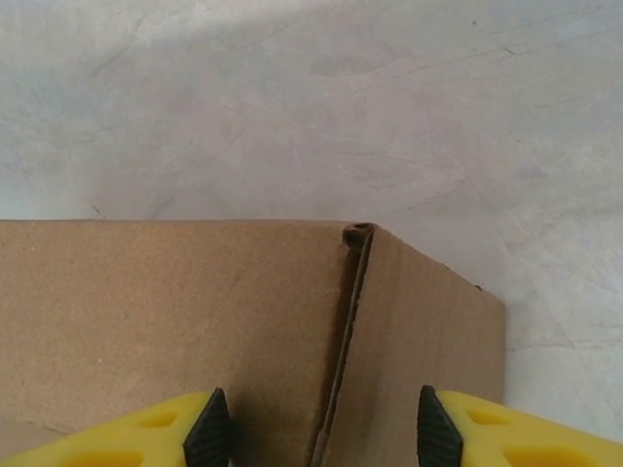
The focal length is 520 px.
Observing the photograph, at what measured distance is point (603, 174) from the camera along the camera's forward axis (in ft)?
0.705

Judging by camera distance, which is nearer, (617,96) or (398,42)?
(617,96)

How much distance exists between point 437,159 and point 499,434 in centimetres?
19.2

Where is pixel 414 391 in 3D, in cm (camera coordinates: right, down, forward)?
(2.4, 3.7, 12.1)

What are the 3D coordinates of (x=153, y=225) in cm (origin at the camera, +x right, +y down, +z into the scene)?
(-3.6, -0.2, 11.9)

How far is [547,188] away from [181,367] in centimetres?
18.2

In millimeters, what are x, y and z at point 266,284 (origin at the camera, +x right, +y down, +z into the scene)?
(-9, 10, 99)

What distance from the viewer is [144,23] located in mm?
363

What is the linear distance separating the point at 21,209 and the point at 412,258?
1.213 ft

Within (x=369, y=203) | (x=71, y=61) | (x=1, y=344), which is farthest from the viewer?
(x=71, y=61)

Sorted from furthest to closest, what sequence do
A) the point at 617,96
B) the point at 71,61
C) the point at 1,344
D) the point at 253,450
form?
the point at 71,61 > the point at 617,96 > the point at 1,344 > the point at 253,450

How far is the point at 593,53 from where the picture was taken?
8.82 inches

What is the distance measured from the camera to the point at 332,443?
0.289ft

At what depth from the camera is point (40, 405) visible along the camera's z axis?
123 millimetres

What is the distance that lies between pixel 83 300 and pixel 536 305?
17.8 cm

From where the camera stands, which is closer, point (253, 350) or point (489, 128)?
point (253, 350)

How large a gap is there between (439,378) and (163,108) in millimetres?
271

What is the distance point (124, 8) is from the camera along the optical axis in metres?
0.376

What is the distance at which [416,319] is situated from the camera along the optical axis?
11.9 centimetres

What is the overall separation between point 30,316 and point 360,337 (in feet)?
0.294

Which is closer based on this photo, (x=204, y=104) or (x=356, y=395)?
(x=356, y=395)

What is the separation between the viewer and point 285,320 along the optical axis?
0.096 m

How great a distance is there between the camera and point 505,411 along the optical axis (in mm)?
78
